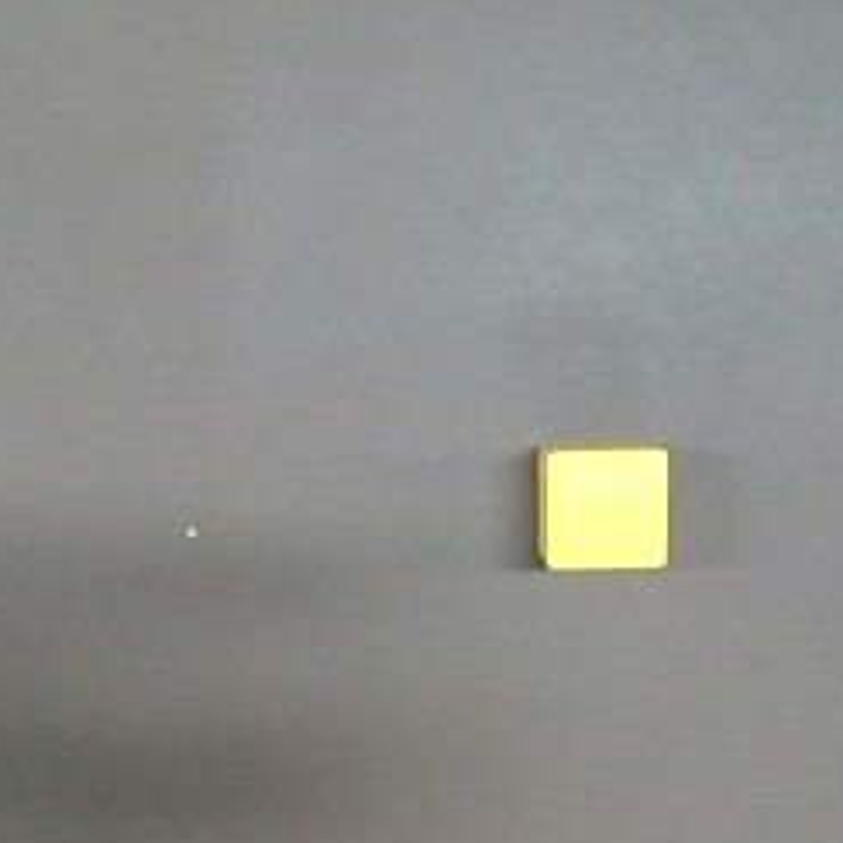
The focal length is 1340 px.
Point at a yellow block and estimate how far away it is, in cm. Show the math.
Location: (607, 490)
Edges: (538, 507), (669, 507)
Size in pixels = 669 - 538 = 131 px
Physical size ≈ 5.4 cm
Distance from the camera = focal length × physical size / size in pixels = 1340 × 5.4 / 131 = 55.2 cm
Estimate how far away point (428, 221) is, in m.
0.573
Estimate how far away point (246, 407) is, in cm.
58.7
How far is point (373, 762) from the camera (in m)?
0.616
